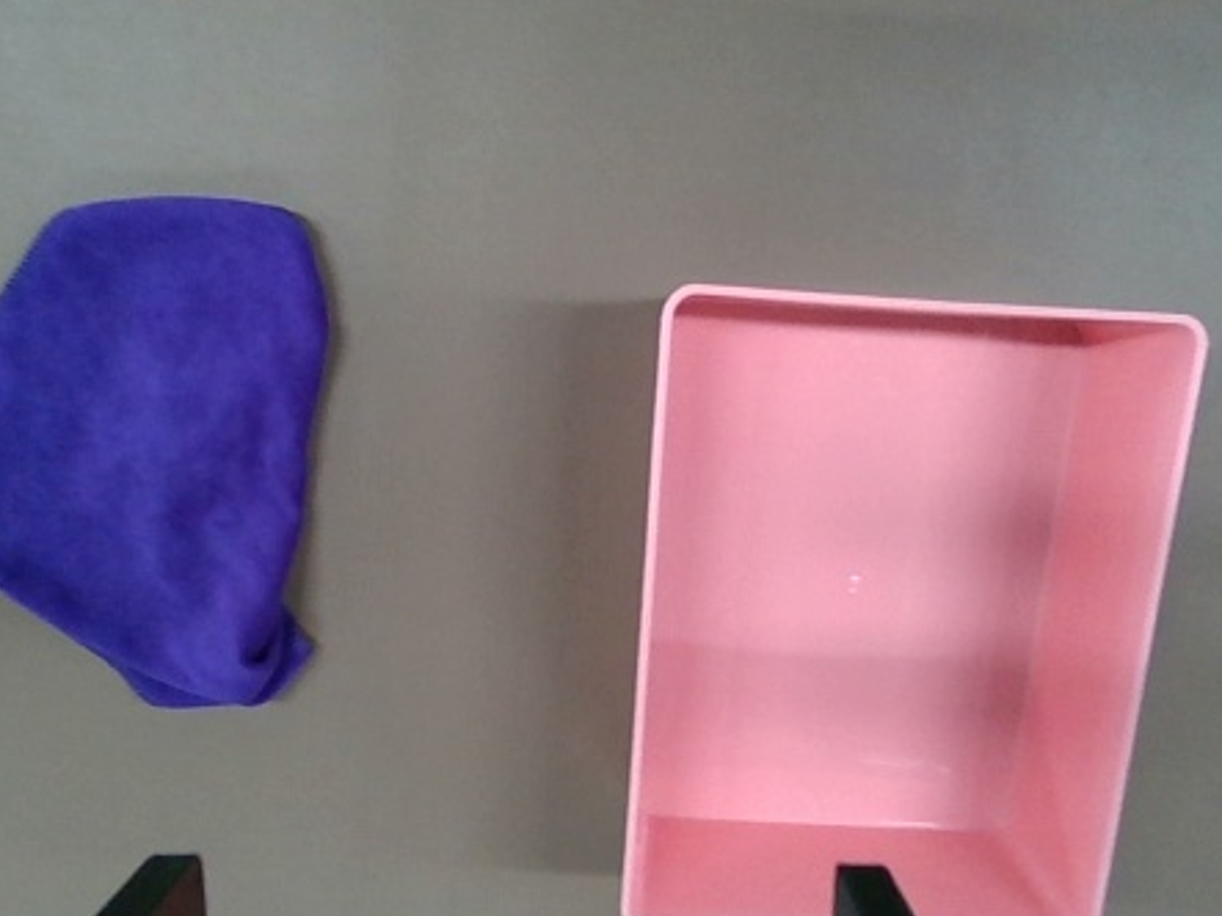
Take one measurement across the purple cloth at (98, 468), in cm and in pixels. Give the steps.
Actual size ≈ 24.2 cm
Opposite edges: (89, 645), (113, 202)
Size in pixels = √((113 - 89)² + (645 - 202)²) = 444 px
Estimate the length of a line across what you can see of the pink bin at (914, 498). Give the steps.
Actual size ≈ 25.1 cm
Opposite edges: (645, 606), (1149, 640)
Size in pixels = √((1149 - 645)² + (640 - 606)²) = 505 px
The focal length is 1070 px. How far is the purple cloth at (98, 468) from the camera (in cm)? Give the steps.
Depth = focal length × actual size / size in pixels = 1070 × 24.2 / 444 = 58.3 cm
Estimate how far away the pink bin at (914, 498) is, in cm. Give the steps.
Depth = focal length × actual size / size in pixels = 1070 × 25.1 / 505 = 53.2 cm
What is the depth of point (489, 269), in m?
0.554
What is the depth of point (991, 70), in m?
0.531
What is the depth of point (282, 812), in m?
0.626
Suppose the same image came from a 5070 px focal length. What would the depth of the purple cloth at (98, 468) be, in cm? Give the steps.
Depth = focal length × actual size / size in pixels = 5070 × 24.2 / 444 = 276.3 cm
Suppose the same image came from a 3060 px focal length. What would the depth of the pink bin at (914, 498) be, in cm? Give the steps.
Depth = focal length × actual size / size in pixels = 3060 × 25.1 / 505 = 152.1 cm
